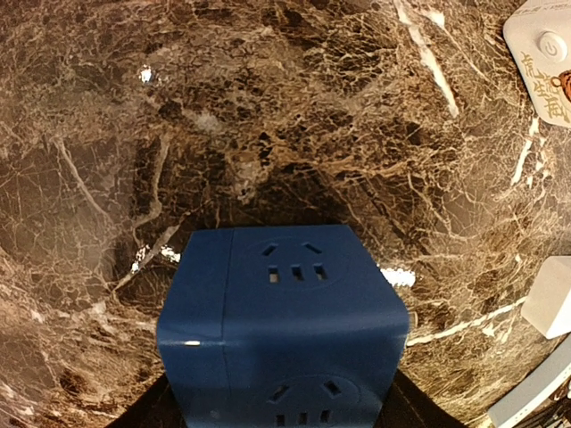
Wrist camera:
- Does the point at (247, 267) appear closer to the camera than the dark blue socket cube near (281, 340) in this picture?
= nope
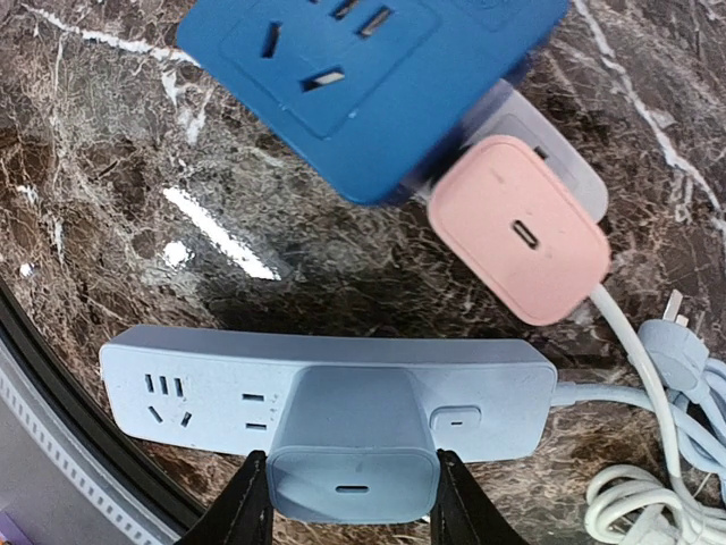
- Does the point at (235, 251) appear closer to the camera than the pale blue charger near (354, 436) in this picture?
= nope
